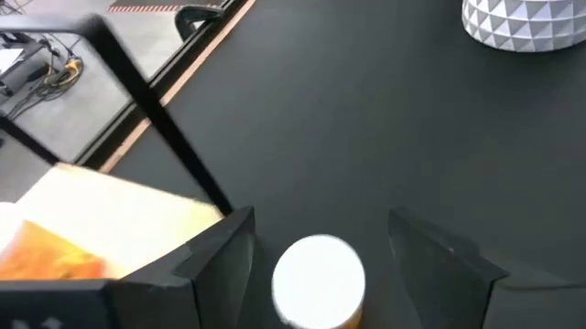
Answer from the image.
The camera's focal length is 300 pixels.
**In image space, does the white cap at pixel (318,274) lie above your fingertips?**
No.

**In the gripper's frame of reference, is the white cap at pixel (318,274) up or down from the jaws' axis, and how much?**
You'd move 3.8 cm down.

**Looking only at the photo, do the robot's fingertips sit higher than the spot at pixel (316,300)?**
Yes.

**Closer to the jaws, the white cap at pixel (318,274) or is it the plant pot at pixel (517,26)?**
It's the white cap.

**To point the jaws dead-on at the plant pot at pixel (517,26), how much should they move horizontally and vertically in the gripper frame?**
It's 19.9 cm right and 8.6 cm up.

